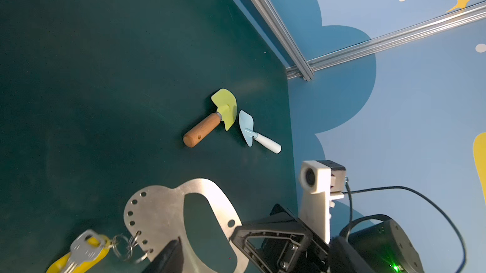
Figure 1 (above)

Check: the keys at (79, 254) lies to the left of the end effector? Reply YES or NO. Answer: YES
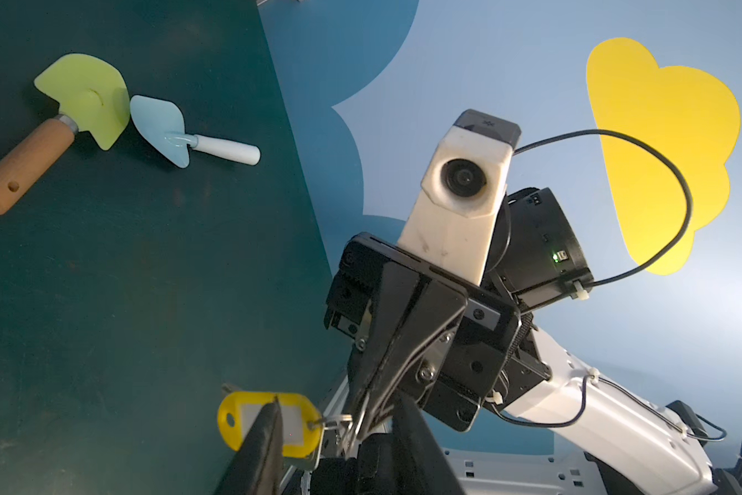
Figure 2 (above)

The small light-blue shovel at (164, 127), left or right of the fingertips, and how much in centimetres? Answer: Left: 18.0 centimeters
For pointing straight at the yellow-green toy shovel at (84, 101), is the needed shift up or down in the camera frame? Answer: Up
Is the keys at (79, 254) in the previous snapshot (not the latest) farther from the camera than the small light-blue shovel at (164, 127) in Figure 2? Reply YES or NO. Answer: NO
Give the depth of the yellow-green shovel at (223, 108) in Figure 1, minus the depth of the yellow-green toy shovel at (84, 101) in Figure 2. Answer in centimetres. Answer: 8.7 centimeters
